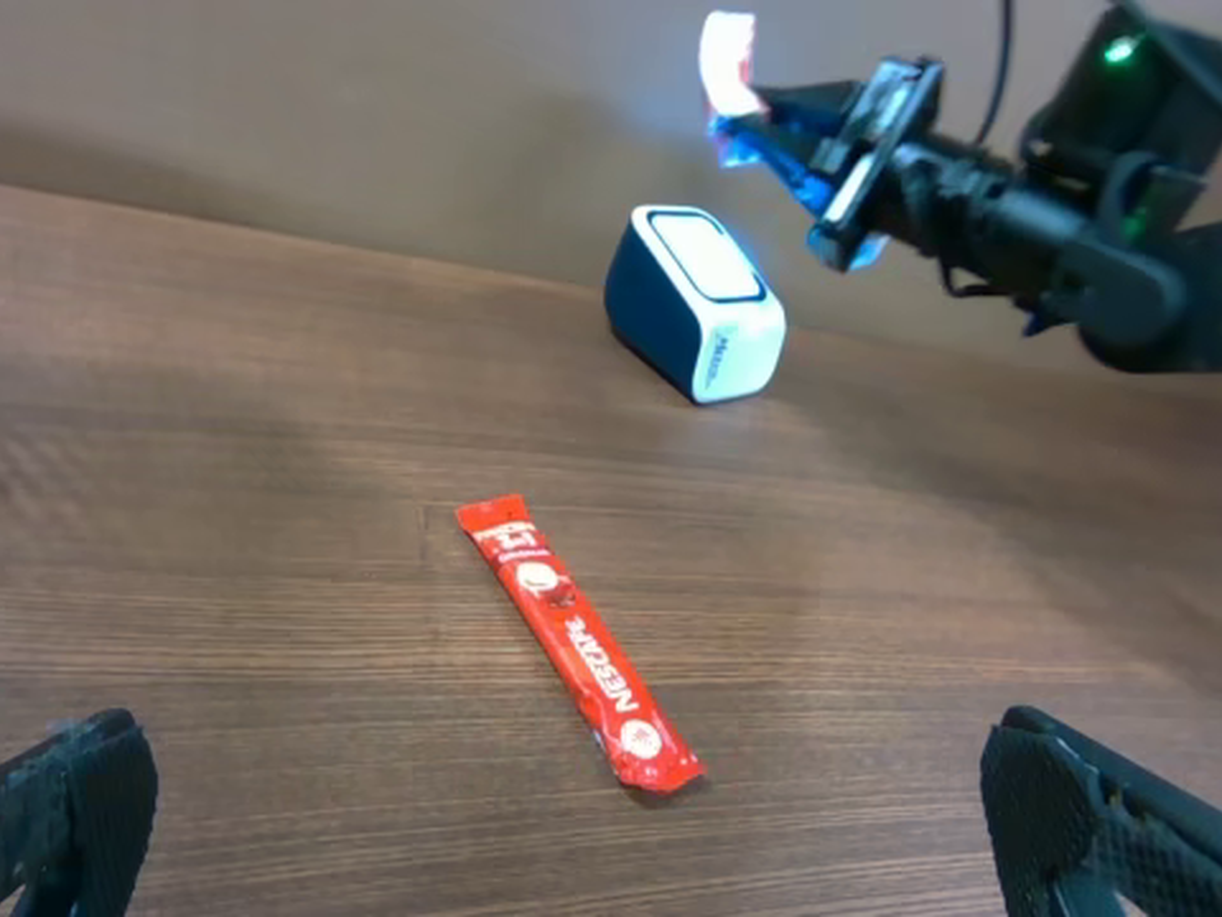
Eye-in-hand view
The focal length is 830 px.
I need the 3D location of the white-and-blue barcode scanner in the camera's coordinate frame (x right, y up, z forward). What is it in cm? (7.6, 10.0, 51.6)
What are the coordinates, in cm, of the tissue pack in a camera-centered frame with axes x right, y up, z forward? (8.8, 22.8, 46.7)
